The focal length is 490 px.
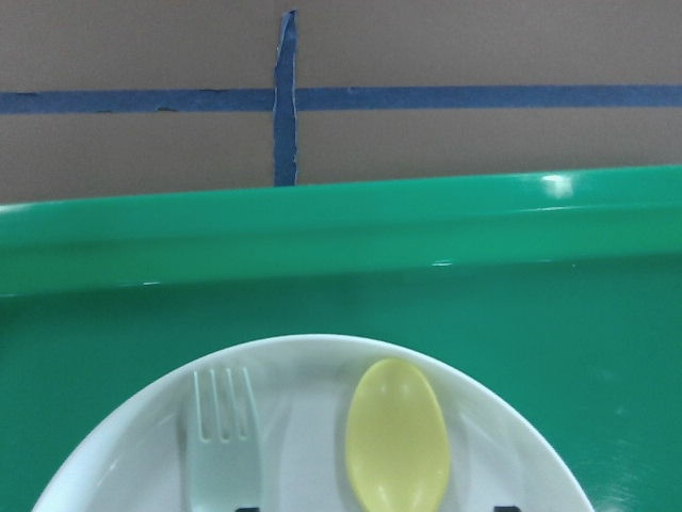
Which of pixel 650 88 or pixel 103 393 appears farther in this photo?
pixel 650 88

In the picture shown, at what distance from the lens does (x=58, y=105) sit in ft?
0.644

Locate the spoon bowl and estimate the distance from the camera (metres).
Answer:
(396, 437), 0.156 metres

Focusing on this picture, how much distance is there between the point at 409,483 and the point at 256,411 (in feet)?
0.176

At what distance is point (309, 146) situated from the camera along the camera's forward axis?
0.196 m

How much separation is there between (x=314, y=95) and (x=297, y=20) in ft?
0.111

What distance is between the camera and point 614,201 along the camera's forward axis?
160 millimetres

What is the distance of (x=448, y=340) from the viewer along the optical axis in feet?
0.595

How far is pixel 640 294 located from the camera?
0.612 feet

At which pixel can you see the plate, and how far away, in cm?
[512, 460], 16.2 cm

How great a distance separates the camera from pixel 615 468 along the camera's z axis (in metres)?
0.175

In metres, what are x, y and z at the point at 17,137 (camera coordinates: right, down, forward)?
(-0.127, -0.048, 0.194)

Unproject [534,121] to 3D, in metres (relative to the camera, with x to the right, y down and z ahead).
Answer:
(0.079, -0.056, 0.201)

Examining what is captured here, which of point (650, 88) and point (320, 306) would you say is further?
point (650, 88)

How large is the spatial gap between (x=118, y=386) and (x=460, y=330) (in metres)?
0.124

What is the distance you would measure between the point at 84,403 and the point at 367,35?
17.8 centimetres

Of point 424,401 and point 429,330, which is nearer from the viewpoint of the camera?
point 424,401

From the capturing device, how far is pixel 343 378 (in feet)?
0.536

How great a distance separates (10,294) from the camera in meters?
0.177
